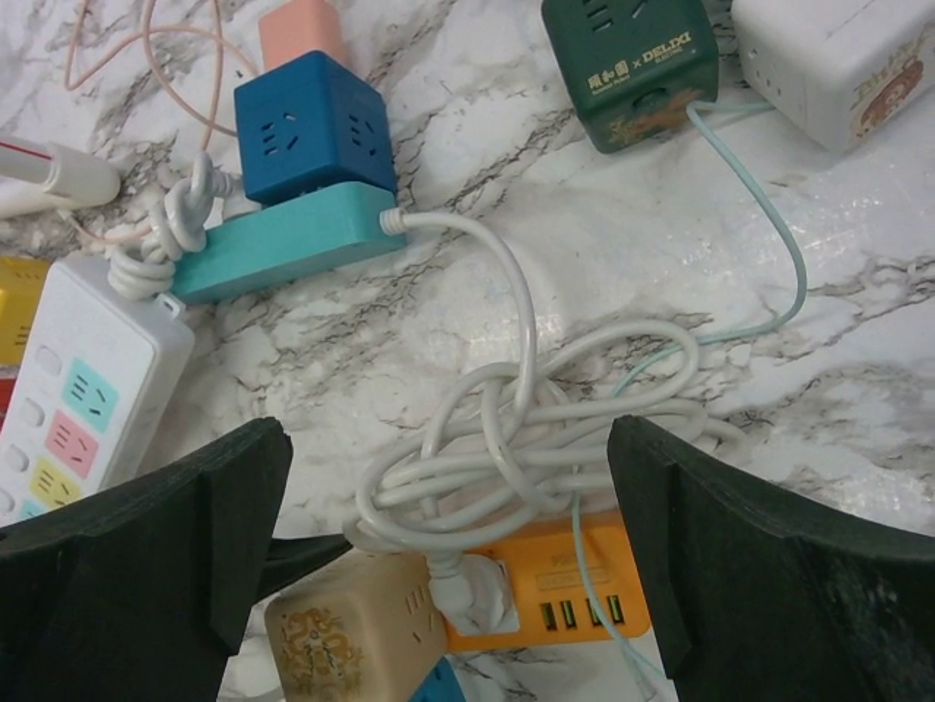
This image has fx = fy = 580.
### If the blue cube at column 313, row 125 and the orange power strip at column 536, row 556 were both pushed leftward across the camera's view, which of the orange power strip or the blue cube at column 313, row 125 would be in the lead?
the blue cube

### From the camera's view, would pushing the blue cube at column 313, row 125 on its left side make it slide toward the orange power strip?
yes

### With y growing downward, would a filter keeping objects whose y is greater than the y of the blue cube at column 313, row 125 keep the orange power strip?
yes

